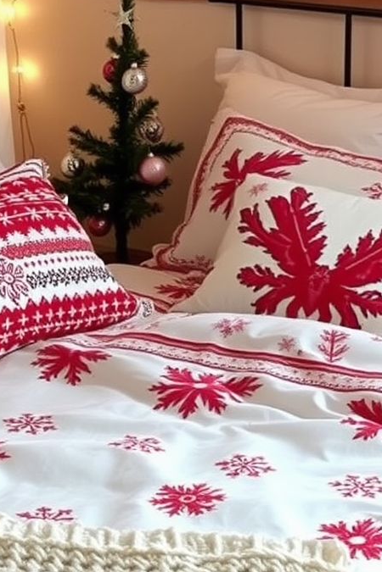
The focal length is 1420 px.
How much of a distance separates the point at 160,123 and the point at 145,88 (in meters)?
0.10

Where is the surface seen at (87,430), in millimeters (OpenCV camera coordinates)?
(-164, 229, 2241)

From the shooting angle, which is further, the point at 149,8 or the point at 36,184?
the point at 149,8

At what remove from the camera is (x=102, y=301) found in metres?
2.66

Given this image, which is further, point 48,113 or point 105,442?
point 48,113

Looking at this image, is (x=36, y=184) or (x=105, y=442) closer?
(x=105, y=442)

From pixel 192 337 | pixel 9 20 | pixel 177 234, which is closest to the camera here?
pixel 192 337

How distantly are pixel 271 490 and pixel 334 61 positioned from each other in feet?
4.53

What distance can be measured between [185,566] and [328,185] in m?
1.12

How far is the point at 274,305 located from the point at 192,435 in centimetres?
42

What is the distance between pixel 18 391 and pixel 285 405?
0.46 m

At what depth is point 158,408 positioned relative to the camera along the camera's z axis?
231cm

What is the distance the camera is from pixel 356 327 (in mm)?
2488

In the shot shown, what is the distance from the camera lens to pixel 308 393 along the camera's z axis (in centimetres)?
227

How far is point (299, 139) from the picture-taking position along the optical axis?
2.88 metres

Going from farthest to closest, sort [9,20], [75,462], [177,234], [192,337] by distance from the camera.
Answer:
[9,20]
[177,234]
[192,337]
[75,462]

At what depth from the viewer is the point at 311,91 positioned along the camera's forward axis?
3014 mm

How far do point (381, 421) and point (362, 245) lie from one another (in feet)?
1.40

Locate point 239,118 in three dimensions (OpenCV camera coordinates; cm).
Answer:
(10, -35, 297)

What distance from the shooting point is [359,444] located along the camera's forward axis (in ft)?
7.03

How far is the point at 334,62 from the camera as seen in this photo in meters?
3.13

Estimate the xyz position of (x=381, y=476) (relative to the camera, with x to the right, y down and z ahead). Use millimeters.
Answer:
(275, 276, 2053)

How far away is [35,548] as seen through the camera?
6.07 ft
